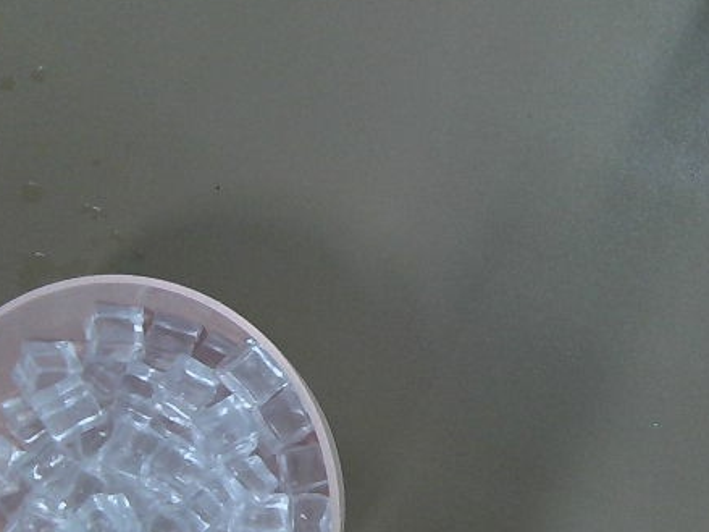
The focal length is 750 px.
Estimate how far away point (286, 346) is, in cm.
39.7
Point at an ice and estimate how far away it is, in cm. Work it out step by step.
Position in the image: (251, 374)
Edges: (233, 353), (271, 397)
Size in the image = √((271 − 233)² + (397 − 353)²) = 58 px
True size ≈ 2.5 cm
Depth = focal length × true size / size in the image = 750 × 2.5 / 58 = 32.3 cm
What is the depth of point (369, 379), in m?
0.390
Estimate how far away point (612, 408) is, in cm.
37.3
